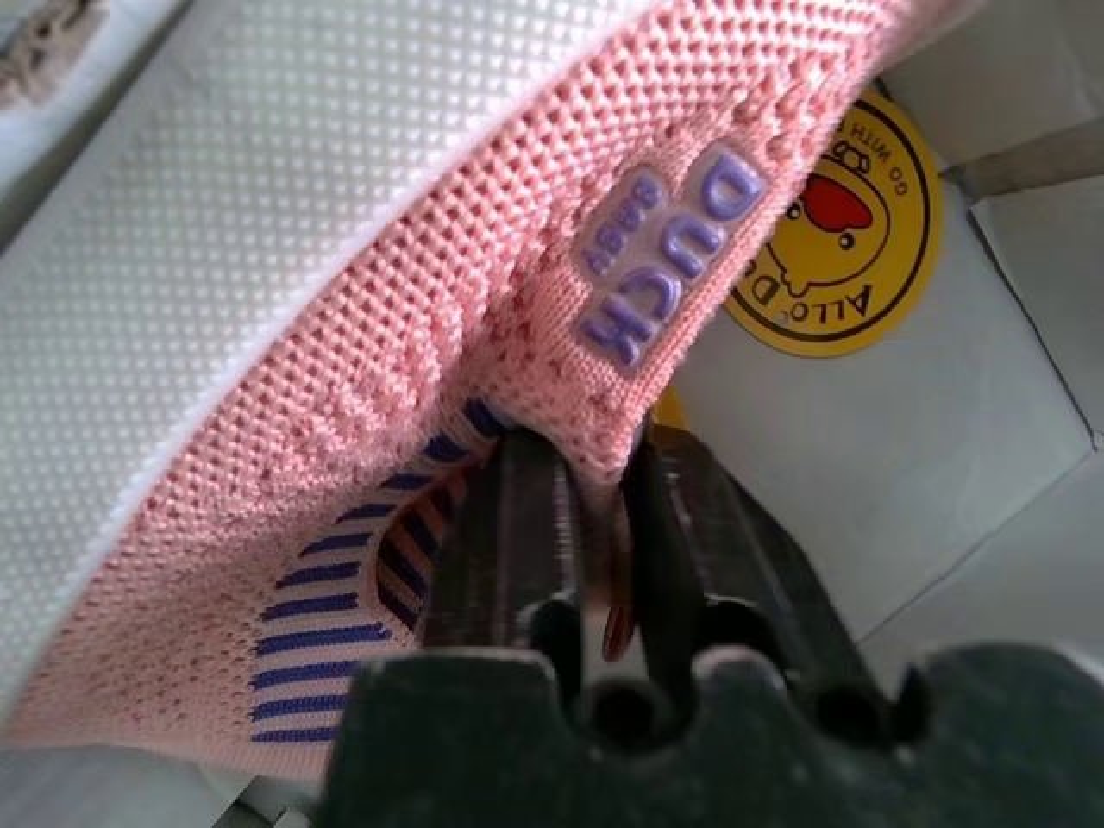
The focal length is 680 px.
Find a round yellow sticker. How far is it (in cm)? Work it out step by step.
Pixel: (840, 271)
Opposite edges: (787, 353), (922, 144)
Apparent size = sqrt((922 - 787)^2 + (353 - 144)^2) = 249 px
Physical size ≈ 4.6 cm
Depth = focal length * physical size / apparent size = 680 * 4.6 / 249 = 12.6 cm
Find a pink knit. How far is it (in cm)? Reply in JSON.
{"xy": [457, 309], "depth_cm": 6.9}
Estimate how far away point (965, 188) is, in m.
0.132
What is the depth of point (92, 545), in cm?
6.6
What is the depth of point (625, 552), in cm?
8.2
